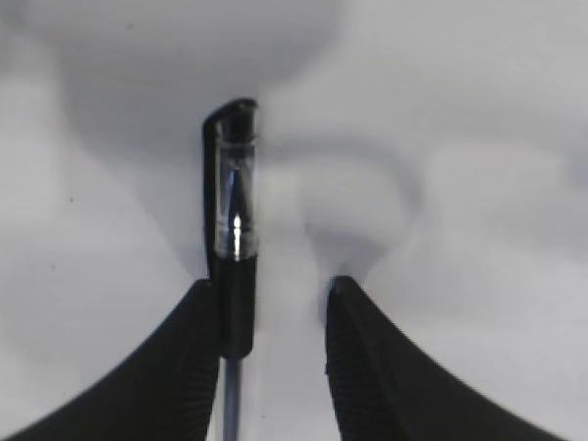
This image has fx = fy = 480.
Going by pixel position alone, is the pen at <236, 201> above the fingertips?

Yes.

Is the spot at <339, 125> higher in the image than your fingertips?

Yes.

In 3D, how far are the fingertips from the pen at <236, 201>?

30 millimeters in a straight line.

